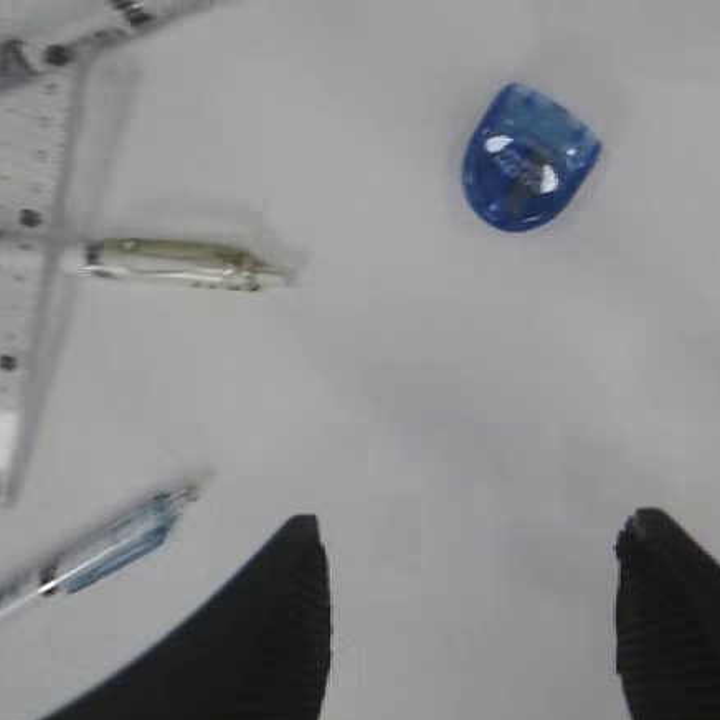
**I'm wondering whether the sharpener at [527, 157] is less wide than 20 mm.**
no

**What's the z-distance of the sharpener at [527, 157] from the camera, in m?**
0.244 m from the camera.

